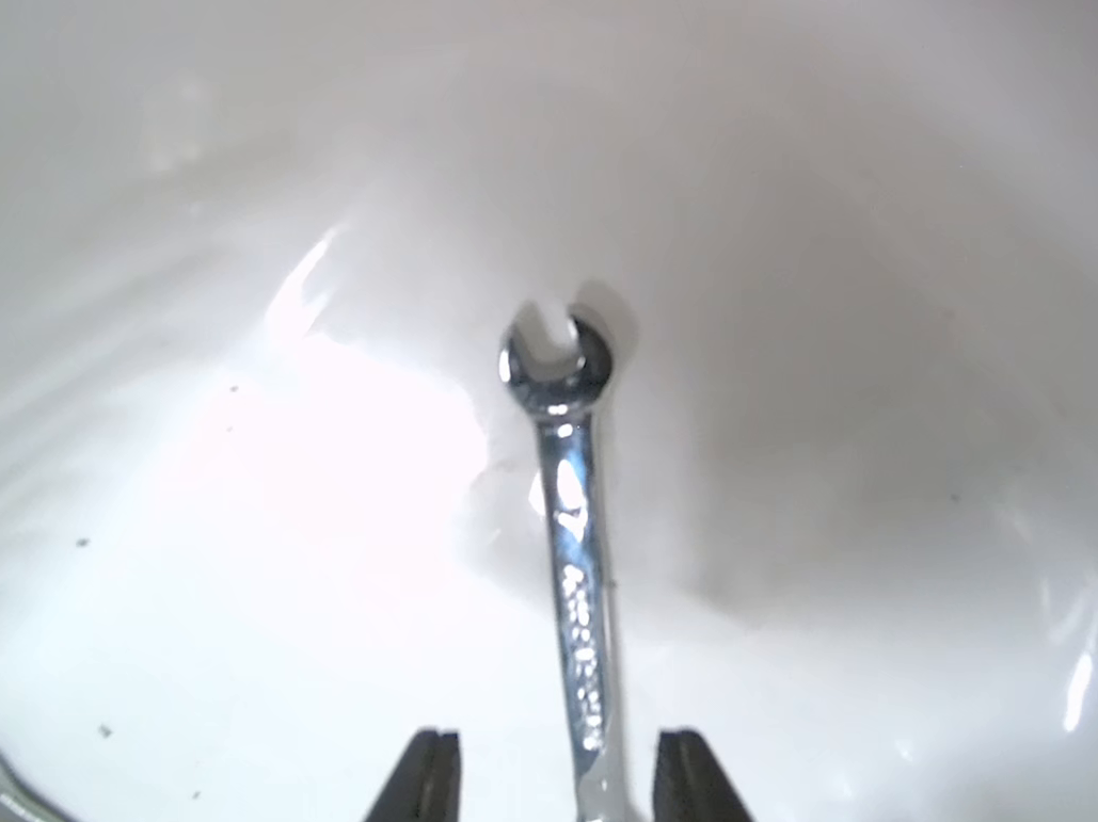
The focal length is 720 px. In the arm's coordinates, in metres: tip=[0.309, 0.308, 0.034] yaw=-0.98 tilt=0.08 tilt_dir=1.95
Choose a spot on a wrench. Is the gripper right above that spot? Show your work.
Wrench: at (554, 403)
Spot straight below the gripper: (548, 632)
Offset right in the picture ≈ 0.000 m
Offset up in the picture ≈ 0.040 m
Picture right, in the arm's axes = (cos(yaw), sin(yaw)) = (cos(-0.98), sin(-0.98)) = (0.557, -0.830)
Picture up, in the arm's axes = (-sin(yaw), cos(yaw)) = (0.830, 0.557)
Move = offset right × picture right + offset up × picture up = 0.000 × (0.557, -0.830) + 0.040 × (0.830, 0.557) = (0.033, 0.022) m
New position = tip + move = (0.309, 0.308) + (0.033, 0.022) = (0.342, 0.330) m
Length of the move = √(0.033² + 0.022²) = 0.040 m
Lined up (within 0.02 m)? 0.040 ≥ 0.02, so no
